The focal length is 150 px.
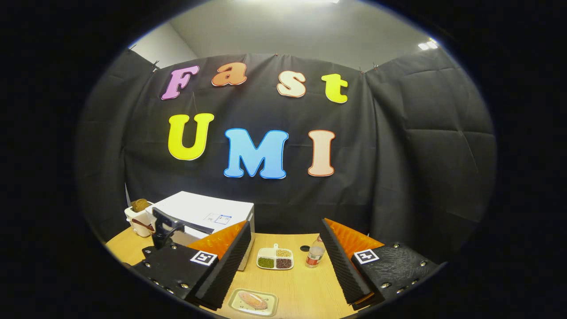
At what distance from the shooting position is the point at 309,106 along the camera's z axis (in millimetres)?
776

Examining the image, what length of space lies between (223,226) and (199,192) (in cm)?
44.4

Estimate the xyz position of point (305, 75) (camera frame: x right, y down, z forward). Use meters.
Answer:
(0.140, -0.649, 0.764)

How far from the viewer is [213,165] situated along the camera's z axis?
71.4 centimetres

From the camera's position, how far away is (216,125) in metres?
0.700

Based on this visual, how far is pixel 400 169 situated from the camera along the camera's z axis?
20.73 inches

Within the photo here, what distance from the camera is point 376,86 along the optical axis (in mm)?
643

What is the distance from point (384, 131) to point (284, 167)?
2.041 ft

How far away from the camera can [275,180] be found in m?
0.772

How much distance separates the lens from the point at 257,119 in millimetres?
737

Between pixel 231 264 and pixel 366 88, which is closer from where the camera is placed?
pixel 231 264

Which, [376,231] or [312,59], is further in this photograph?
[312,59]

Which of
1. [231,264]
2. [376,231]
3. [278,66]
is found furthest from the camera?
[278,66]

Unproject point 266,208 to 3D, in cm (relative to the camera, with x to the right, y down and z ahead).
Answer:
(-10.5, 30.2, 77.3)

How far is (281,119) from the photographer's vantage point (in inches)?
29.89

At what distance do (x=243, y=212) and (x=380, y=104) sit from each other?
0.978 meters

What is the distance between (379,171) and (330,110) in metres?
0.504

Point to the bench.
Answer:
[301, 288]
